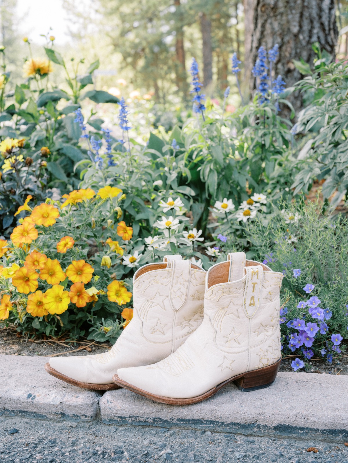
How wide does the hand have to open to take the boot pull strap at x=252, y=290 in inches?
Around 1.0 inches, I'd say.
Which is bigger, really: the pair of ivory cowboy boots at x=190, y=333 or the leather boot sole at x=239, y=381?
I think the pair of ivory cowboy boots.
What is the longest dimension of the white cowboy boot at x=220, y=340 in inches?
Roughly 11.3 inches.
